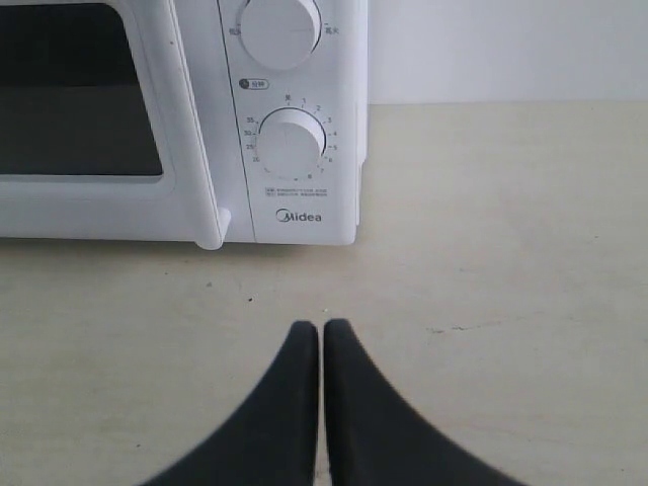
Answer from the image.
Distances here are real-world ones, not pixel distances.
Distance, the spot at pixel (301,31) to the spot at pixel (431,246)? 21.7 centimetres
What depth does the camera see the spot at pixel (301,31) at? 28.6 centimetres
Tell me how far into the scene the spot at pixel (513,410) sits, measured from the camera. 29.6 centimetres
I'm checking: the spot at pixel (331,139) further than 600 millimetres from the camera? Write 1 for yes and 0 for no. 0
